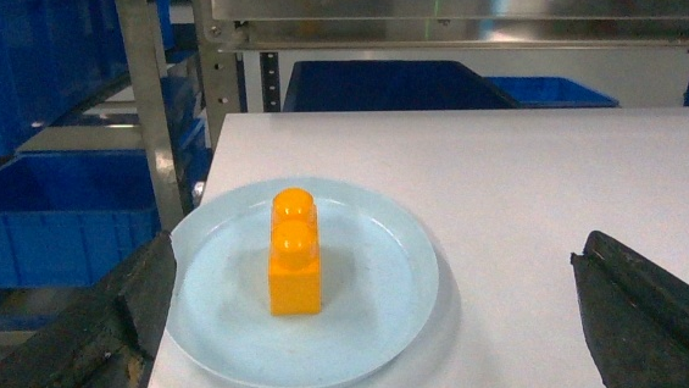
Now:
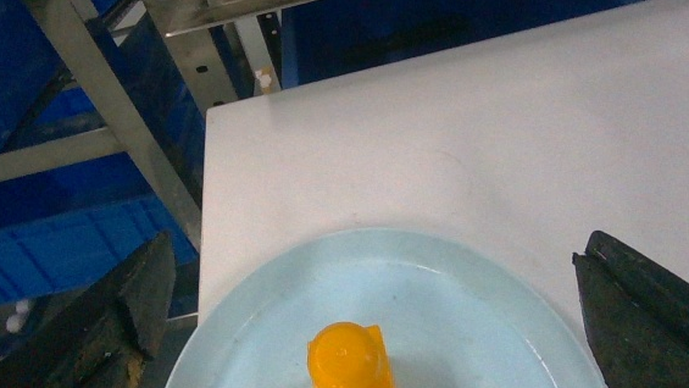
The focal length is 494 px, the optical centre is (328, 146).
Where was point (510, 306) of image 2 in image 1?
[397, 230]
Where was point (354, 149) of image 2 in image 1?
[322, 151]
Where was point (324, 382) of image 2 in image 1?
[282, 207]
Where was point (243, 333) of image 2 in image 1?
[228, 221]
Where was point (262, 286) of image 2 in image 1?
[247, 198]
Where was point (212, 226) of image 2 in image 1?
[217, 173]
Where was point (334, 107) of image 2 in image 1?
[314, 128]
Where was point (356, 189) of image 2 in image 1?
[318, 170]
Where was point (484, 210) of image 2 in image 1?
[397, 192]
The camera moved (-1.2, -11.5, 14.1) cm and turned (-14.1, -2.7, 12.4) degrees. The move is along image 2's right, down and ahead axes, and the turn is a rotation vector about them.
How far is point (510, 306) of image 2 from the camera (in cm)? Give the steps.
Same point in image 1: (397, 230)
Lens distortion: small
Corrected for the turn = (397, 230) rotated by (14.1, 2.7, -12.4) degrees = (424, 89)
Shift in y = 89 - 306 = -217 px
Pixels from centre = 89 - 146 = -57 px
Depth = (focal length × move down - pixels from centre × move ahead) / shift = (494 × (-11.5) - (-57) × 14.1) / (-217) = (-5681 - (-803.7)) / (-217) = -4877.3 / (-217) = 22.5 cm
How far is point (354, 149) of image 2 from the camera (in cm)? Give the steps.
Same point in image 1: (322, 151)
Lens distortion: small
Corrected for the turn = (322, 151) rotated by (14.1, 2.7, -12.4) degrees = (333, 27)
Shift in y = 27 - 149 = -122 px
Pixels from centre = 27 - 146 = -119 px
Depth = (focal length × move down - pixels from centre × move ahead) / shift = (494 × (-11.5) - (-119) × 14.1) / (-122) = (-5681 - (-1677.9)) / (-122) = -4003.1 / (-122) = 32.8 cm
